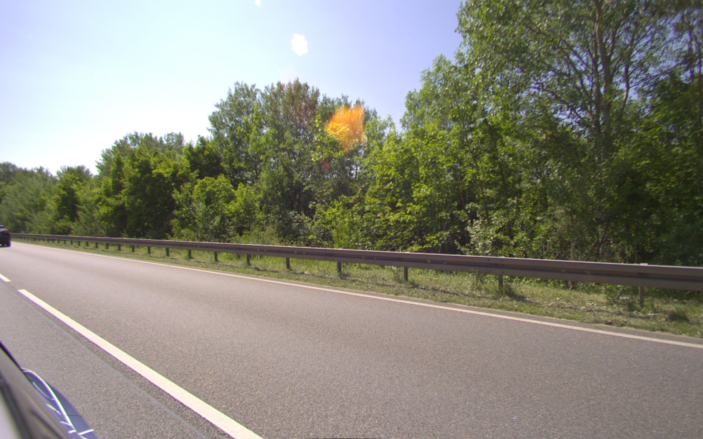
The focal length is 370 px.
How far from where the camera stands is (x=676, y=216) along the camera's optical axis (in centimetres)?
663

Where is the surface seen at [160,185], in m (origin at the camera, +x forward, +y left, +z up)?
(26.49, 13.44, 2.33)

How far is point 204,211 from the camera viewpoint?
1987 cm

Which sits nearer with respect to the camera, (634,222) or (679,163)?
(679,163)

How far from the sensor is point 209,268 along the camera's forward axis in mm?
11682

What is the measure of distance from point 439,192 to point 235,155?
20.3 meters

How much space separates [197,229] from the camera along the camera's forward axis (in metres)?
20.5

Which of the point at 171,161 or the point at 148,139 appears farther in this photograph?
the point at 148,139

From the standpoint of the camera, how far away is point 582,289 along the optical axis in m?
7.71

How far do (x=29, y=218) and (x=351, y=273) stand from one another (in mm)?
53964

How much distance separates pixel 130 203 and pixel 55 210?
2084 centimetres

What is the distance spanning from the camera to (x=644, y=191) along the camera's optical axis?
783 cm

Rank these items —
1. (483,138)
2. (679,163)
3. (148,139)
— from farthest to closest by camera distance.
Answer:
1. (148,139)
2. (483,138)
3. (679,163)

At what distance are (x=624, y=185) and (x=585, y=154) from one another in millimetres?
1072

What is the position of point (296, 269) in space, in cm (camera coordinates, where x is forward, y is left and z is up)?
(1030, 140, -142)

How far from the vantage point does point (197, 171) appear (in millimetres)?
25968

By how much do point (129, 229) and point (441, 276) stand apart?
24243 mm

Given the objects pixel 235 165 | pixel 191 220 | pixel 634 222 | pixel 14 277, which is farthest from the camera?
pixel 235 165

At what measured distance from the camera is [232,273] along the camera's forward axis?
1052 cm

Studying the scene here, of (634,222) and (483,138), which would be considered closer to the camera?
(634,222)

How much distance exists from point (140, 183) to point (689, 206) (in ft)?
91.3

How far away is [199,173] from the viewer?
28.1 m

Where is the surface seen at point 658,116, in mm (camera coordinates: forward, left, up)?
(8541, -7313, 2310)
